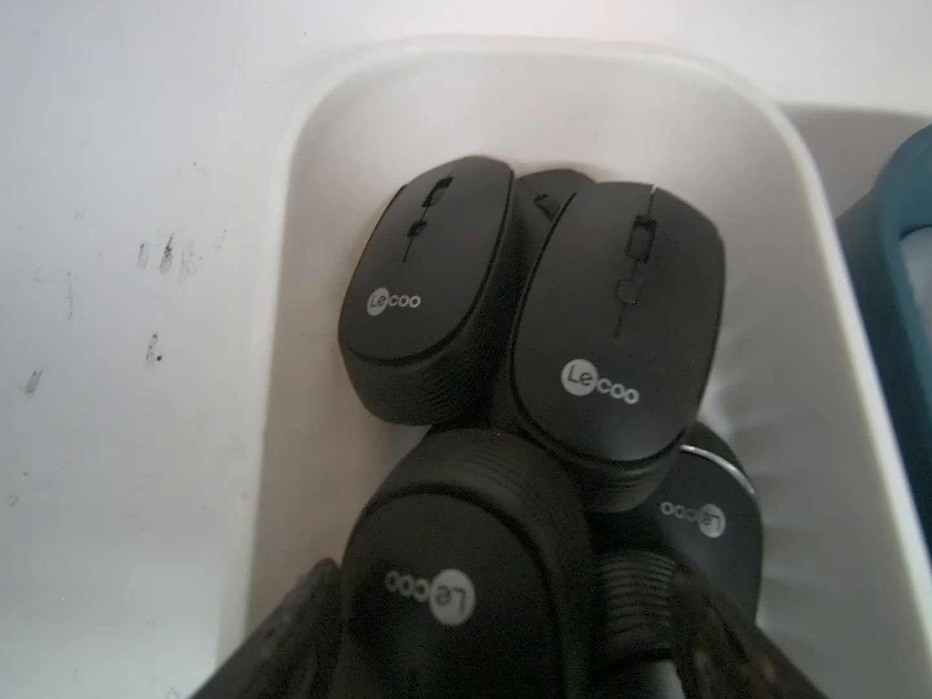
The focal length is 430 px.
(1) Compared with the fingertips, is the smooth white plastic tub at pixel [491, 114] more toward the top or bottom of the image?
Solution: top
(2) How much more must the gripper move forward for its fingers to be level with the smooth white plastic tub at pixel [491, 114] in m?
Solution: 0.113m
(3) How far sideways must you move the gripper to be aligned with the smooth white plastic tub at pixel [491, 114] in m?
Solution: 0.004m left
